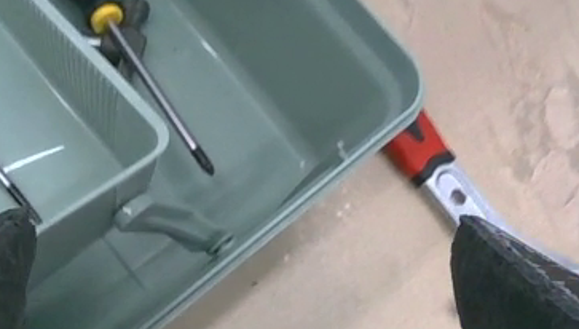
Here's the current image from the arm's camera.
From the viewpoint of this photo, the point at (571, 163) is 0.415 m away.
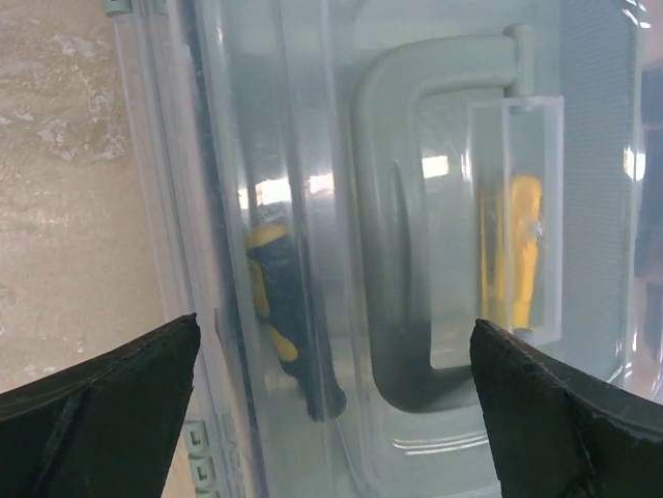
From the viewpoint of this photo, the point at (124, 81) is 0.282 m away.
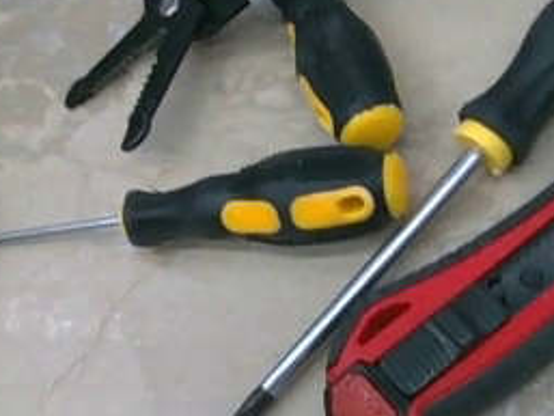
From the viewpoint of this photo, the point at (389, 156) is 0.235 m away.
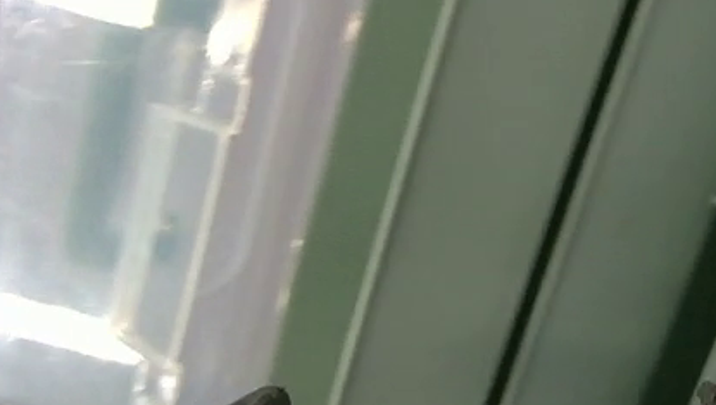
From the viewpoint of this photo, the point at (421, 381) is 0.205 m away.
